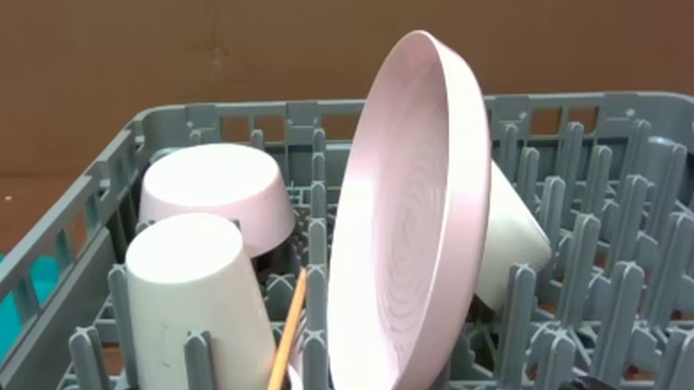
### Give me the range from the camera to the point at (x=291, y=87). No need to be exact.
589 mm.

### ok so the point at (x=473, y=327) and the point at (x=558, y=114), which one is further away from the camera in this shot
The point at (x=558, y=114).

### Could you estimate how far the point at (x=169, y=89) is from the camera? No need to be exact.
591 mm.

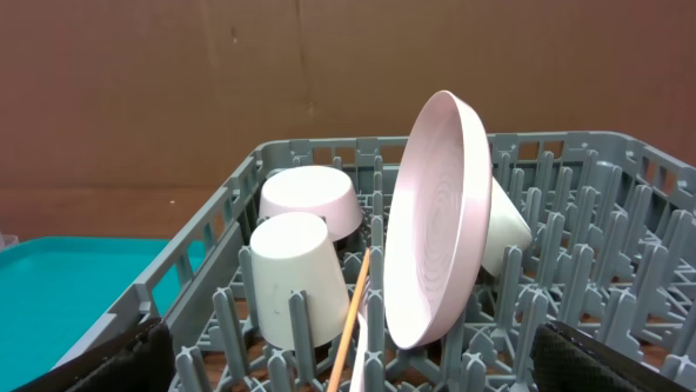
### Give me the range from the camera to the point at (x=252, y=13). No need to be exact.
545 mm.

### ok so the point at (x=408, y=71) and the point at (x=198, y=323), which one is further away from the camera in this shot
The point at (x=408, y=71).

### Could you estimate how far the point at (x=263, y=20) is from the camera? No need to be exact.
546 mm.

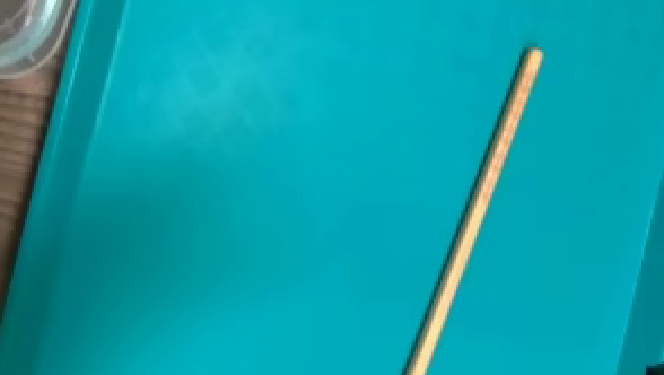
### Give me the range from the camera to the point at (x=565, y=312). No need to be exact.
363 mm.

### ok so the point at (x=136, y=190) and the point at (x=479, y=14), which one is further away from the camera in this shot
The point at (x=479, y=14).

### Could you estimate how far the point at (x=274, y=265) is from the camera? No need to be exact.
309 mm.

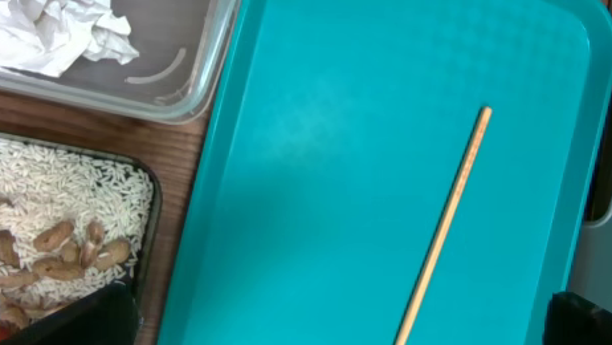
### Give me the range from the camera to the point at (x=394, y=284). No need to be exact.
321 mm.

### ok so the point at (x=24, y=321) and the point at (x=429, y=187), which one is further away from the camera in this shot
The point at (x=429, y=187).

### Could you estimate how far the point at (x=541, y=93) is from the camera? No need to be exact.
334 mm.

